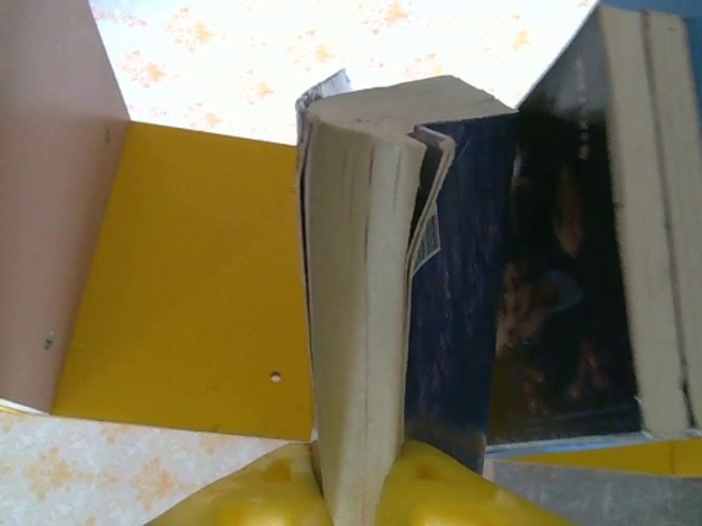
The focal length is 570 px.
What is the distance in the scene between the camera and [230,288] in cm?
36.1

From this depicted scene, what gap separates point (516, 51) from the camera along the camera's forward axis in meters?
0.557

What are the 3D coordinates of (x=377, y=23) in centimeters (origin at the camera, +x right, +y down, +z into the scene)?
(2.5, -23.0, 54.3)

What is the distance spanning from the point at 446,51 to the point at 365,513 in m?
0.556

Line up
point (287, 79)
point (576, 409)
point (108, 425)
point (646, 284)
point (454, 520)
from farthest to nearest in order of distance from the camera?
point (108, 425) → point (287, 79) → point (576, 409) → point (646, 284) → point (454, 520)

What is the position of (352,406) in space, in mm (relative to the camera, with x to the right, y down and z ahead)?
(0, 20, 78)

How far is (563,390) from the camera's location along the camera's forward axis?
0.635 ft

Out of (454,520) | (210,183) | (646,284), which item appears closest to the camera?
(454,520)

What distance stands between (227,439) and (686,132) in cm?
65.5

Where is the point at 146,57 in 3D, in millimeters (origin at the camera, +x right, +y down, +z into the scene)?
(-222, -223, 616)

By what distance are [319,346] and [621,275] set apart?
122mm

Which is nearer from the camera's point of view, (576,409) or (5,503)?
(576,409)

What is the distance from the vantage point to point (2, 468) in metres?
0.672

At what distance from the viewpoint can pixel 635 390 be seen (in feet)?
0.503

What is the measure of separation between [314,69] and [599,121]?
465 mm

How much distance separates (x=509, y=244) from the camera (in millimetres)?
254

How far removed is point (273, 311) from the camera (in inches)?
14.19

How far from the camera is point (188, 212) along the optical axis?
37.5 cm

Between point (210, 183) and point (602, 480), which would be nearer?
point (210, 183)

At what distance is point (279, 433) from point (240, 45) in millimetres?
419

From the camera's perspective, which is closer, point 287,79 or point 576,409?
point 576,409

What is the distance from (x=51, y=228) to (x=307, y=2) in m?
0.346

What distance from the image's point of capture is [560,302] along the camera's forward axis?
20.1 centimetres
